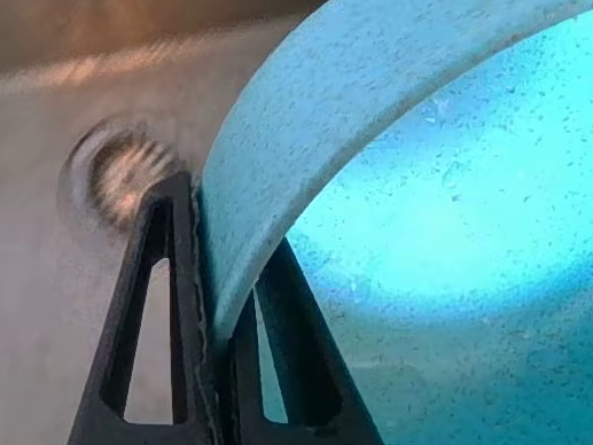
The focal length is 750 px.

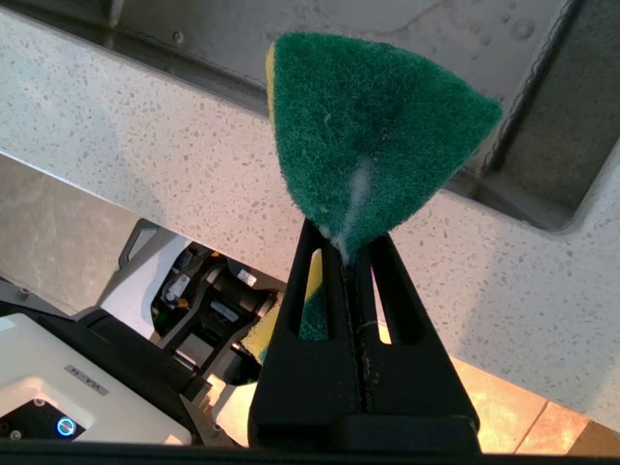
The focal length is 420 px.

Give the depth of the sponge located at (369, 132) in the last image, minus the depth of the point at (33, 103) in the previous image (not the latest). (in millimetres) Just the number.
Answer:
-425
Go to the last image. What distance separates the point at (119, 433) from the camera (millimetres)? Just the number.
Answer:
318
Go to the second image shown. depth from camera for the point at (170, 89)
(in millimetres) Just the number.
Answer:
281
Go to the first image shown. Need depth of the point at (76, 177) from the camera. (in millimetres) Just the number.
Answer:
522
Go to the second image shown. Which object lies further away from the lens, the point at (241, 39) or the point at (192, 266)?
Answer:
point at (192, 266)
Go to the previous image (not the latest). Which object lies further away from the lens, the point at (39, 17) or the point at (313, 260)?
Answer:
point at (39, 17)
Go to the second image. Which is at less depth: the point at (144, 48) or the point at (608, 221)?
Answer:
point at (608, 221)
